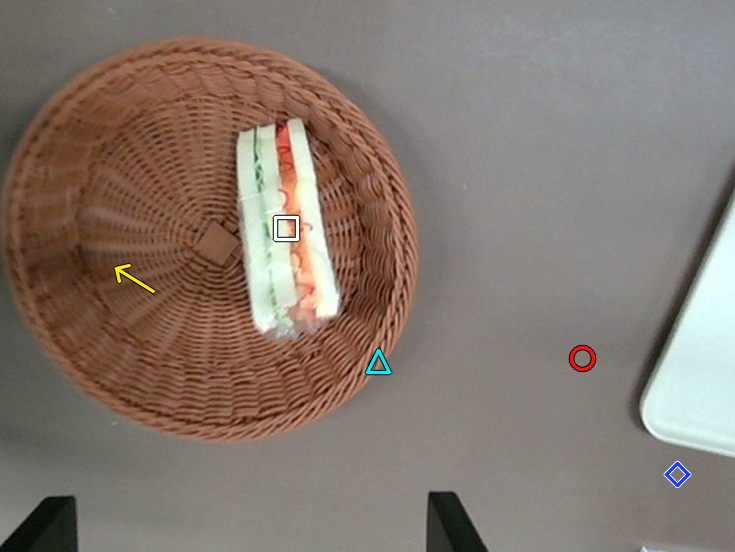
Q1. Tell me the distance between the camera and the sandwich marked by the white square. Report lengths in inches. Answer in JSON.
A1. {"answer_in": 14.8}

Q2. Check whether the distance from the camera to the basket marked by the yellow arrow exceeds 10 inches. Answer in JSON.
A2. {"answer": true}

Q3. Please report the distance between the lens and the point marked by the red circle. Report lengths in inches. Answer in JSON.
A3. {"answer_in": 20.1}

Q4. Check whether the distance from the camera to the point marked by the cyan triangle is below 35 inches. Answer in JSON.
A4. {"answer": true}

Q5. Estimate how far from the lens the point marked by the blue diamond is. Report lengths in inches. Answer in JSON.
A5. {"answer_in": 21.6}

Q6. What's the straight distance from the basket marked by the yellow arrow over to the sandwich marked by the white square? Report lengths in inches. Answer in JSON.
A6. {"answer_in": 6.5}

